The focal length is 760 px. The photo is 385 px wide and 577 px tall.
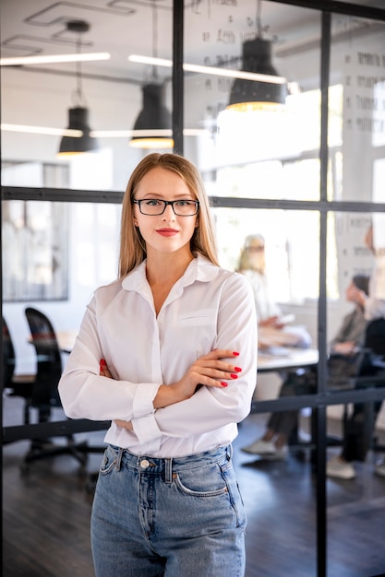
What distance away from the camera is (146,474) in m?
1.63

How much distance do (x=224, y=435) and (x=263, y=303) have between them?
1674 millimetres

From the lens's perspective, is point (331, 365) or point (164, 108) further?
point (164, 108)

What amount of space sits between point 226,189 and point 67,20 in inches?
87.2

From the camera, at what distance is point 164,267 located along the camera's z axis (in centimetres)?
179

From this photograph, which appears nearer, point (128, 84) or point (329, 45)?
point (329, 45)

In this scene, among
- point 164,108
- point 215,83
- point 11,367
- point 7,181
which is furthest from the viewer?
point 7,181

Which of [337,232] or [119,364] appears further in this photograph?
[337,232]

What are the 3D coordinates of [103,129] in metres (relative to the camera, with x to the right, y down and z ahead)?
(-0.73, -1.32, 6.30)

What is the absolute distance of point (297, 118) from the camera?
305cm

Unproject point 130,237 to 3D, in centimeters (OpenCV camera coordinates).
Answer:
(-15, -12, 184)

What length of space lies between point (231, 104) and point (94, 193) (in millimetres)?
689

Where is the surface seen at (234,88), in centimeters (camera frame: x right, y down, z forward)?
(16, -77, 294)

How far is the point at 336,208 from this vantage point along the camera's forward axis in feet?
10.3

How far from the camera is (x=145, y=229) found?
1723mm

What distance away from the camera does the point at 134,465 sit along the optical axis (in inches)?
64.8

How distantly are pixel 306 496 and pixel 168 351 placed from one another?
2108 mm

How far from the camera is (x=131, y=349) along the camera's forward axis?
1.71 metres

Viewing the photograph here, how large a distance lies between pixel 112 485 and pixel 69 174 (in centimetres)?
499

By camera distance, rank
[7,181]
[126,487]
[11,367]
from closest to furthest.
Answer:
[126,487], [11,367], [7,181]

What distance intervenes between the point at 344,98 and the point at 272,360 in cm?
120

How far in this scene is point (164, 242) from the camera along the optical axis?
1.70 m

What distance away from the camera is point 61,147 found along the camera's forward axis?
669cm
